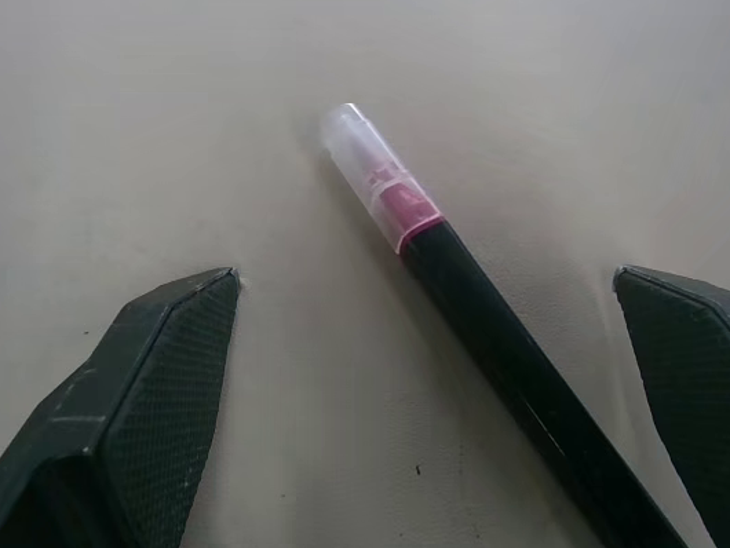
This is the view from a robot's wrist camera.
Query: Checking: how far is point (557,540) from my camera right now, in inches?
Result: About 3.4 inches from the camera.
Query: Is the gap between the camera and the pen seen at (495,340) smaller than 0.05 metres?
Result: No
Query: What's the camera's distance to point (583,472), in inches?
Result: Close to 3.4 inches.
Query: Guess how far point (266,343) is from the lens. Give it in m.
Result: I'd estimate 0.100 metres.
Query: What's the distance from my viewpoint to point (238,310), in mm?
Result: It's roughly 103 millimetres from the lens.
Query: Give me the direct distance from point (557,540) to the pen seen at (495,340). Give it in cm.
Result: roughly 3.3 centimetres
